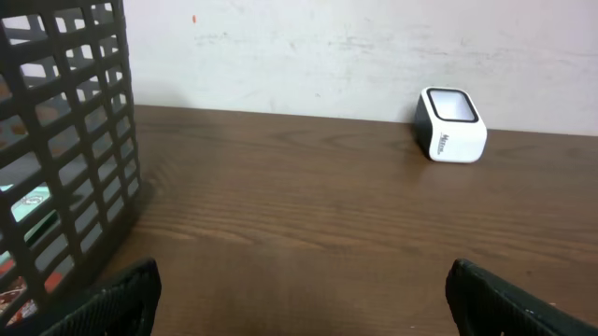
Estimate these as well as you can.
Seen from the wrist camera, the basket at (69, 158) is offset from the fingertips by 0.150 meters to the left.
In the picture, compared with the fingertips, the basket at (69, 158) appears higher.
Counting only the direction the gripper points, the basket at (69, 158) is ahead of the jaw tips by 0.107 meters.
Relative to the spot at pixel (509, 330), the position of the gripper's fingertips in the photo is higher.
